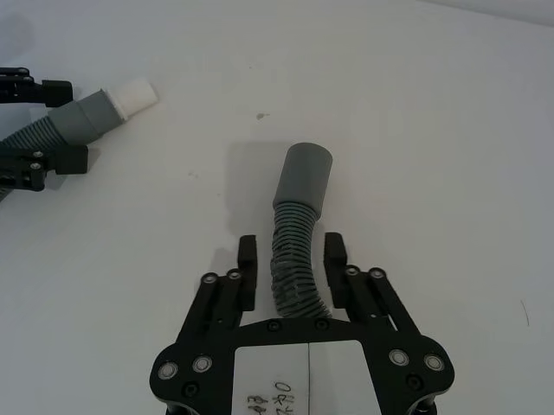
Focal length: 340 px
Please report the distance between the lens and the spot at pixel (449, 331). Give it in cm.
~17.1 centimetres
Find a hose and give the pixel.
(294, 245)
